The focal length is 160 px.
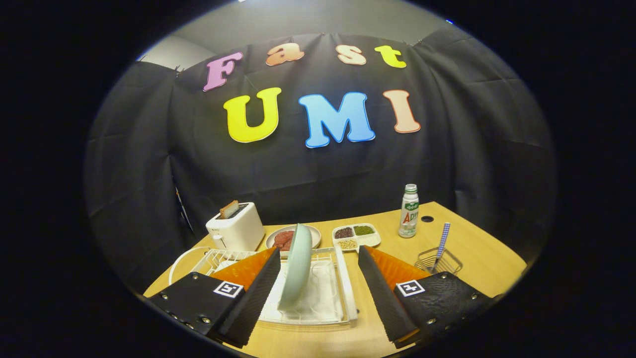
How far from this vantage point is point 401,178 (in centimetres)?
80.4

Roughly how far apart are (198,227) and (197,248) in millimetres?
418

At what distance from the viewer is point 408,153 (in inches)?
30.53

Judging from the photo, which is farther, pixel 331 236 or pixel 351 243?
pixel 331 236

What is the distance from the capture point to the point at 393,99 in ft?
2.322

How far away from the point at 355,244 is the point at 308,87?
0.816m

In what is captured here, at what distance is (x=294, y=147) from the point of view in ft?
2.414

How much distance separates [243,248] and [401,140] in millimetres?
896

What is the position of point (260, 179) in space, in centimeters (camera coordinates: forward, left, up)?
(75.6, 30.1, 3.5)

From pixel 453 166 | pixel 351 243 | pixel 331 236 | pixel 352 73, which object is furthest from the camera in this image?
pixel 453 166

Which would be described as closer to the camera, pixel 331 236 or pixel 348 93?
pixel 331 236

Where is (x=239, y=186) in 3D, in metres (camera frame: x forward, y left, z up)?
(0.756, 0.417, -0.005)

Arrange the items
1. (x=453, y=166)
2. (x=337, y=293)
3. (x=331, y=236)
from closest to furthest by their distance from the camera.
1. (x=337, y=293)
2. (x=331, y=236)
3. (x=453, y=166)

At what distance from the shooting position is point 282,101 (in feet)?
2.229

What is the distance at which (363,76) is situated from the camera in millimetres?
668

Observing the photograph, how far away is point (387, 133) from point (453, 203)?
66.5 centimetres

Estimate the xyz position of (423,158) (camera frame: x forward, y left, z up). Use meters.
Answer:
(0.778, -0.574, 0.175)

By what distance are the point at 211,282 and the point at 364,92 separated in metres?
0.930

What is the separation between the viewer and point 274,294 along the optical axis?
0.966ft

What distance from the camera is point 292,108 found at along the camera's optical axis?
0.692m

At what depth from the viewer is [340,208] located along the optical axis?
0.821 metres

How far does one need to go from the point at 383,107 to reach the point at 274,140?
1.949 feet

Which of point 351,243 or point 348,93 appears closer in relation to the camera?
point 351,243
